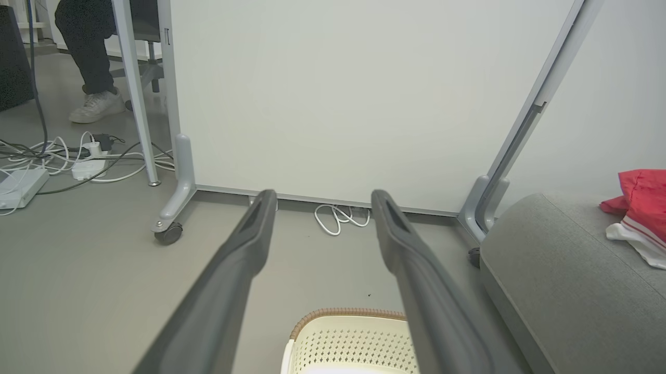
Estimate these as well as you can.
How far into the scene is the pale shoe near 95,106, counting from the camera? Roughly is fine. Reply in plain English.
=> From the lens, the pale shoe near 95,106 is about 129 centimetres away.
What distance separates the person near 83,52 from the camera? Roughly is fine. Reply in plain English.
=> From the viewpoint of this photo, the person near 83,52 is 113 centimetres away.
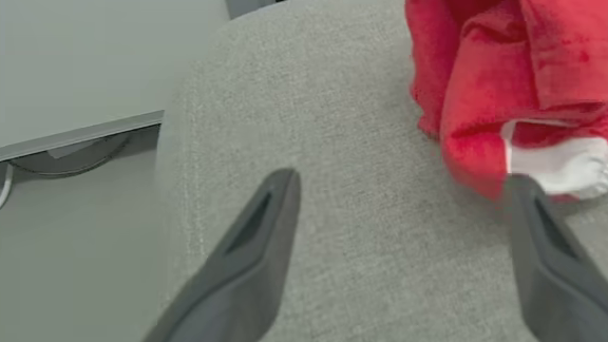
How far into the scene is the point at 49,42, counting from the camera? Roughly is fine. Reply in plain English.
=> From the lens, the point at 49,42 is about 61 centimetres away.
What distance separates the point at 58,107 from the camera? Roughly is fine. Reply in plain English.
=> From the viewpoint of this photo, the point at 58,107 is 67 centimetres away.
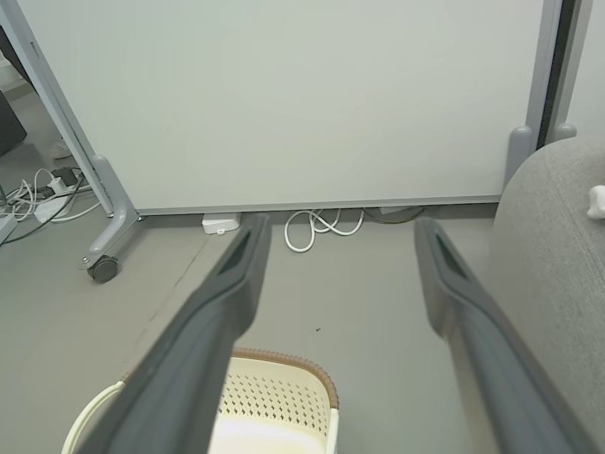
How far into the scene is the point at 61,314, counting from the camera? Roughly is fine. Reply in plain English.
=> From the lens, the point at 61,314 is about 87 centimetres away.
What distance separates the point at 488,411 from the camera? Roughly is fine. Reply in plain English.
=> From the viewpoint of this photo, the point at 488,411 is 6 centimetres away.
